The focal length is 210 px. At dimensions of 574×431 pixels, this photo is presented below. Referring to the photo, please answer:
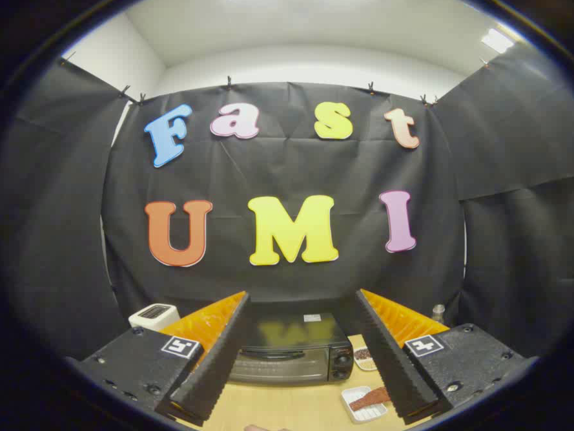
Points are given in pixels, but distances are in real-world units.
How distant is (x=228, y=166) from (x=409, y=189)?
838 mm

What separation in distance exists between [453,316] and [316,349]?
0.967m

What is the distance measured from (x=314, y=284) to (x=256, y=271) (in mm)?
235

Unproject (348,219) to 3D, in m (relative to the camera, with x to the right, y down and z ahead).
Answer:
(0.255, 0.019, 0.841)

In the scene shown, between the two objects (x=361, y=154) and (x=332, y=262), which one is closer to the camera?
(x=332, y=262)

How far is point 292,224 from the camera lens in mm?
828

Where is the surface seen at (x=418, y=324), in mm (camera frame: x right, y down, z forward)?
(70, 69, 81)

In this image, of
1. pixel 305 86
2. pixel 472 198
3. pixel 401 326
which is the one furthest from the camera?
pixel 305 86

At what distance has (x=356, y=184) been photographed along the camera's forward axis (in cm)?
87.4

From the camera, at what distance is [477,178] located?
0.690 metres

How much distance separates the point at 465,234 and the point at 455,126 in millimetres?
722

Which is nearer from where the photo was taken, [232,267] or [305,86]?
[232,267]

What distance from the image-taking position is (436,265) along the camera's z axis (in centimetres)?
78.8

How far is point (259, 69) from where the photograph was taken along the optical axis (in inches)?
37.97

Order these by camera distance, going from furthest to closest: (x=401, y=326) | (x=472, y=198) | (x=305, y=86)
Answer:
(x=305, y=86) → (x=472, y=198) → (x=401, y=326)

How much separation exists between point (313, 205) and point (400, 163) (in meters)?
0.521

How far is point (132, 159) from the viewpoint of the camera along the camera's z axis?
0.807 metres

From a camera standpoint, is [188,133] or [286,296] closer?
[286,296]

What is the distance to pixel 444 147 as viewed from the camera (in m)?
0.879

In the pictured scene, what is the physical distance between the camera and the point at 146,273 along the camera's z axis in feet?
2.414

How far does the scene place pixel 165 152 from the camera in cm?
82.8

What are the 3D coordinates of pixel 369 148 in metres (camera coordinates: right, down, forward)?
(0.397, -0.373, 0.907)

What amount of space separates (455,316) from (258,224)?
3.994ft
